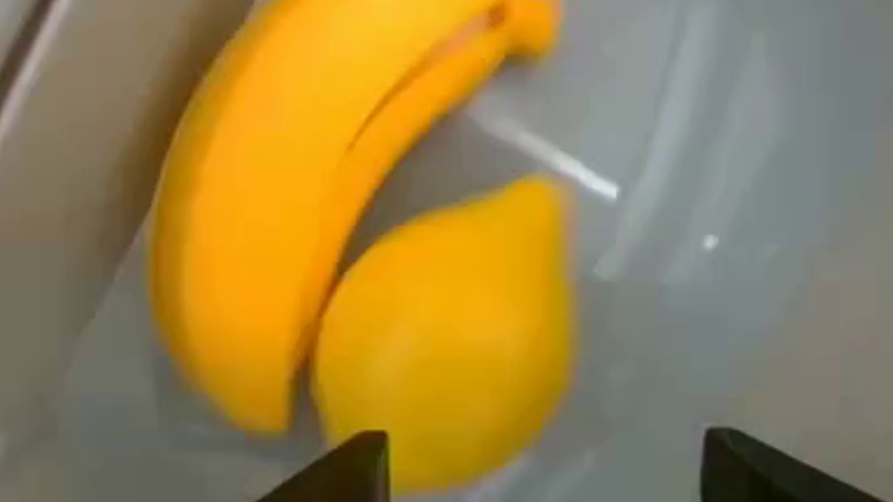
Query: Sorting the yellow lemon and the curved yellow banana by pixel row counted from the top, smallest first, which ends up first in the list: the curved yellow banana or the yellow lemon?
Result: the curved yellow banana
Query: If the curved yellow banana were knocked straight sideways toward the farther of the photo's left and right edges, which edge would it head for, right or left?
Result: right
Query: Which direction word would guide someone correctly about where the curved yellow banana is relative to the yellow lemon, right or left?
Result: left
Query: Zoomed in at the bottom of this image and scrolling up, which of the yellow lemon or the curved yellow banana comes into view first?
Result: the yellow lemon
